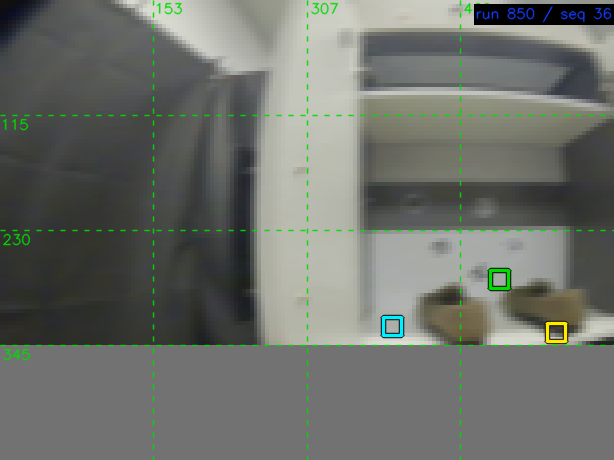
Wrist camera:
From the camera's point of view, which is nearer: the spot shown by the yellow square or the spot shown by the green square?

the spot shown by the yellow square

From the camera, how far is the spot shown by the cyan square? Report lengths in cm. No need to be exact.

49 centimeters

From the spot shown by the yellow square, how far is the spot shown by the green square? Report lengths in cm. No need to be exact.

29 centimeters

